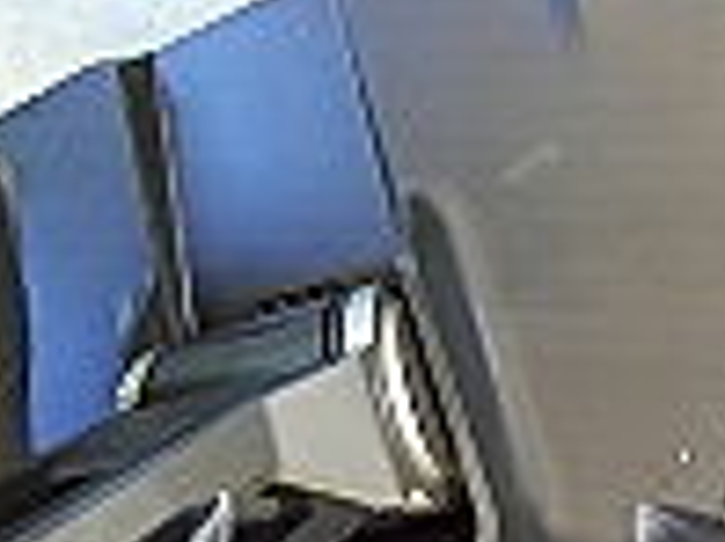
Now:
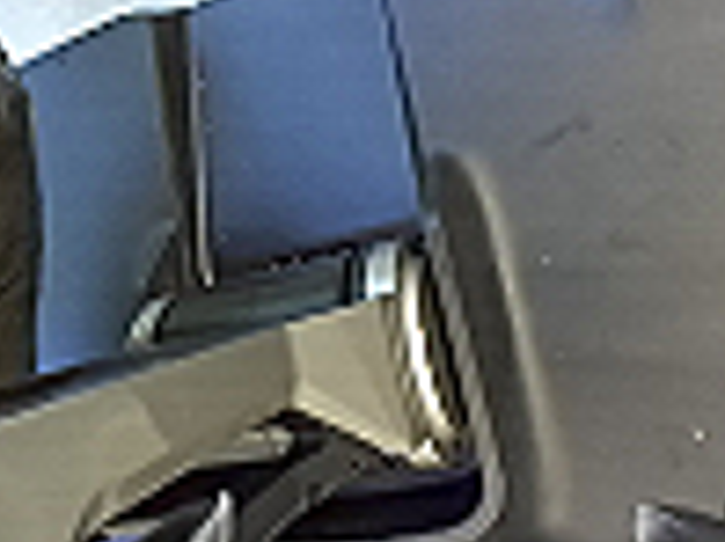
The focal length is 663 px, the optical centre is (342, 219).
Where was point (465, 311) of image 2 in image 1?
[447, 357]
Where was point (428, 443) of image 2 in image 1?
[419, 492]
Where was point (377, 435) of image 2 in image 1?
[366, 495]
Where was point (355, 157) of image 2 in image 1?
[330, 203]
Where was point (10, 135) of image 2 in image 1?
out of view
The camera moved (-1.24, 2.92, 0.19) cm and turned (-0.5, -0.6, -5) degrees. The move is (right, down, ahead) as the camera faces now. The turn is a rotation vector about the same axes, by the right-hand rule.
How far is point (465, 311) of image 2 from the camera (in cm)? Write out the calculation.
Match in image 1: (447, 357)
Lens distortion: small
Without the rotation = (447, 357) rotated by (0.5, 0.6, 5) degrees = (442, 360)
Parallax in y = 360 - 311 = 49 px
Pixels from centre = 360 - 219 = 141 px
Depth = (focal length × move down - pixels from centre × move ahead) / parallax = (663 × 2.92 - 141 × 0.19) / 49 = (1935.96 - 26.79) / 49 = 1909.17 / 49 = 39.0 cm
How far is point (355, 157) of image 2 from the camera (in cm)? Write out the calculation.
Match in image 1: (330, 203)
Lens distortion: small
Without the rotation = (330, 203) rotated by (0.5, 0.6, 5) degrees = (339, 197)
Parallax in y = 197 - 157 = 40 px
Pixels from centre = 197 - 219 = -22 px
Depth = (focal length × move down - pixels from centre × move ahead) / parallax = (663 × 2.92 - (-22) × 0.19) / 40 = (1935.96 - (-4.18)) / 40 = 1940.14 / 40 = 48.5 cm
